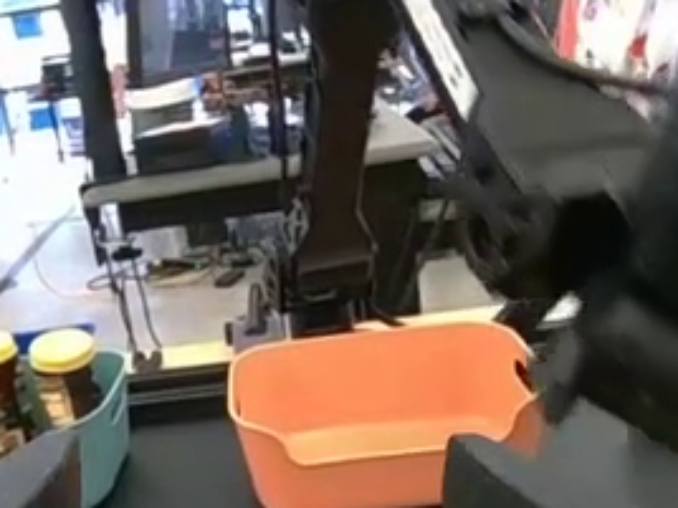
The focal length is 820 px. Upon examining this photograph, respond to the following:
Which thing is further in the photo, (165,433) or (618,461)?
(165,433)

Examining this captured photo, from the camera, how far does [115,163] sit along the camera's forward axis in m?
1.11

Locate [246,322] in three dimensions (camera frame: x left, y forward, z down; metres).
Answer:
(0.097, 0.845, 0.071)

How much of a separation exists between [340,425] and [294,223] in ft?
0.54

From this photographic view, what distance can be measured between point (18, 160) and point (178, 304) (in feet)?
6.76

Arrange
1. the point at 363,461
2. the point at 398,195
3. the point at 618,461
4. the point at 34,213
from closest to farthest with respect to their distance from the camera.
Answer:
the point at 363,461, the point at 618,461, the point at 398,195, the point at 34,213

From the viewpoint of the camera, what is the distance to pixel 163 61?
106.0 cm

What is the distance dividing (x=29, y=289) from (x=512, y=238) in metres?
3.65

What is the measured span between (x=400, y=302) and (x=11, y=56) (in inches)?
172.84

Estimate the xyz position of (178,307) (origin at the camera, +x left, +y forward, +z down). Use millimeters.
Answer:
(680, 3412, 223)

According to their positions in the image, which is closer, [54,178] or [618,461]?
[618,461]

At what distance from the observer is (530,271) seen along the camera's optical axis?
303 millimetres

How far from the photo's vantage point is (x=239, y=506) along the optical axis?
567 millimetres

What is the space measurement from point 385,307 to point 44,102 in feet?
13.83

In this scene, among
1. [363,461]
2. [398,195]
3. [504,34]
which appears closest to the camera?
[504,34]

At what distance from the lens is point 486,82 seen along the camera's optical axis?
0.35 metres

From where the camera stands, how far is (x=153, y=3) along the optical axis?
102.0 centimetres

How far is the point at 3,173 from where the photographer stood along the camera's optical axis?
4840 mm

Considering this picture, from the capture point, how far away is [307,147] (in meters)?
0.59

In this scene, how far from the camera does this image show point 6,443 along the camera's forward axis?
56.6cm

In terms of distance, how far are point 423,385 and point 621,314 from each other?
39.8 cm

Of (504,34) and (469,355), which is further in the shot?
(469,355)

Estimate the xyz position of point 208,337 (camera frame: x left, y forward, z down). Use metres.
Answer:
(0.494, 3.061, 0.315)
